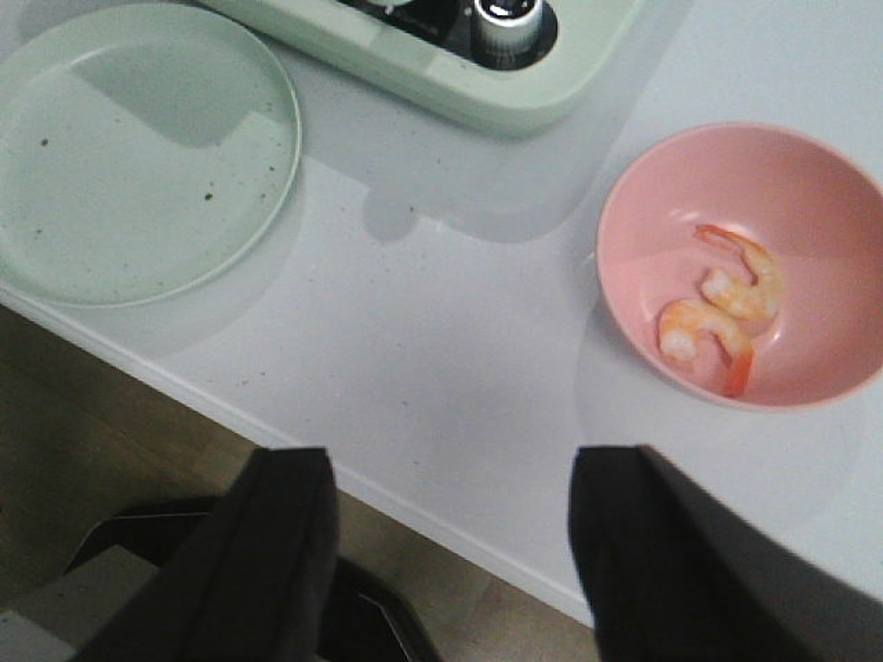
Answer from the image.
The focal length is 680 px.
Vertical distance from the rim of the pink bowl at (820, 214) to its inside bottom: 5.0 cm
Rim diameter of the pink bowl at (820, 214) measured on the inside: 12.6 cm
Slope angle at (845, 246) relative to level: 65°
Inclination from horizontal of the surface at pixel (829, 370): 69°
